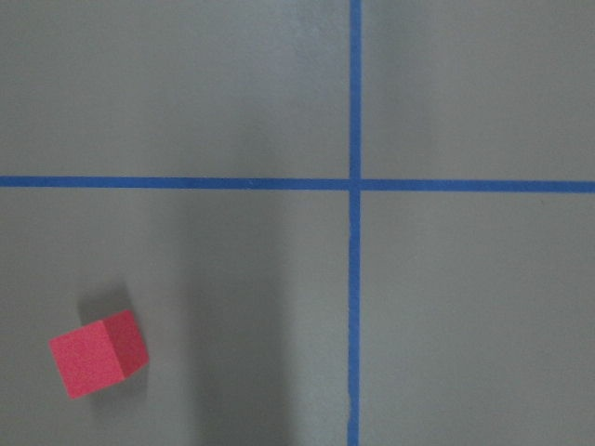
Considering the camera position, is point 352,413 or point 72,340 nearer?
point 72,340

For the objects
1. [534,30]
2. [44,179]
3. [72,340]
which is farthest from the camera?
[44,179]

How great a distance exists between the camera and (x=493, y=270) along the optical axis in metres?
0.371

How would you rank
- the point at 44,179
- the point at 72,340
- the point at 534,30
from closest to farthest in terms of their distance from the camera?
the point at 72,340, the point at 534,30, the point at 44,179

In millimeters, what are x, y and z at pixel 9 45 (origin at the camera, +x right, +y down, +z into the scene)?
(-269, -165, 398)

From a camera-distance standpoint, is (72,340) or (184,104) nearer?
(72,340)

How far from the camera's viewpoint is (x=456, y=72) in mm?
373

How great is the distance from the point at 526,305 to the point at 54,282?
0.423 m

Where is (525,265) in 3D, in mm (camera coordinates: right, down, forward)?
(197, 38, 369)

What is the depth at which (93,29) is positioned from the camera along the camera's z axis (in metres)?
0.393

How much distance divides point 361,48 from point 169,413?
1.209 ft

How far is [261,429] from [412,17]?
1.274 ft

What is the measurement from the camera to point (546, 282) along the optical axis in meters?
0.368

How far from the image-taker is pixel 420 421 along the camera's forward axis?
1.226 ft

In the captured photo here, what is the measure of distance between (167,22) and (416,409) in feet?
1.346

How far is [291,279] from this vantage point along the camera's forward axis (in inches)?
15.02

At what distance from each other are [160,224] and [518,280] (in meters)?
0.319

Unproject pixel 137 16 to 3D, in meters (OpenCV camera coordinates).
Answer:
(-0.147, -0.188, 0.391)

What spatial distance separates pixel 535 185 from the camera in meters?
0.369

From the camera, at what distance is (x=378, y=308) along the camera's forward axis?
37.7 cm

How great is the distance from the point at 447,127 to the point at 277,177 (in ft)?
0.508

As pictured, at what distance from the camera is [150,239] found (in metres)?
0.390
